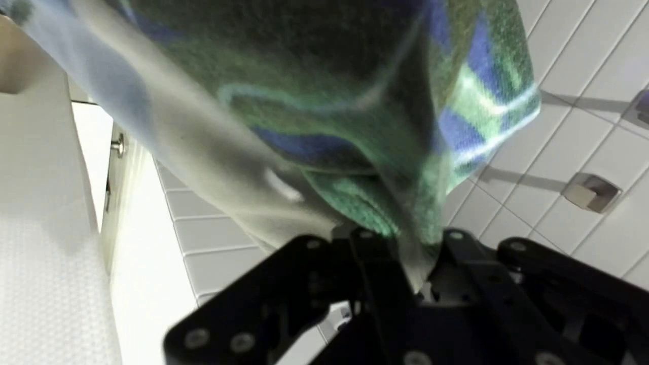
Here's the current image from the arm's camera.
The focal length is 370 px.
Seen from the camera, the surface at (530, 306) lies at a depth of 3.4 in.
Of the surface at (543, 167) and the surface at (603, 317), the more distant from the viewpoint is the surface at (543, 167).
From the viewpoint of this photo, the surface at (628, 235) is 23.4 in away.
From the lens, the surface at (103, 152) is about 36.7 in away.
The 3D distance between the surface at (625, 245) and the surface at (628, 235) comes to 0.7 in.
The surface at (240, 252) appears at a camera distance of 22.4 in.
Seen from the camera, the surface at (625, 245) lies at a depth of 23.5 in.
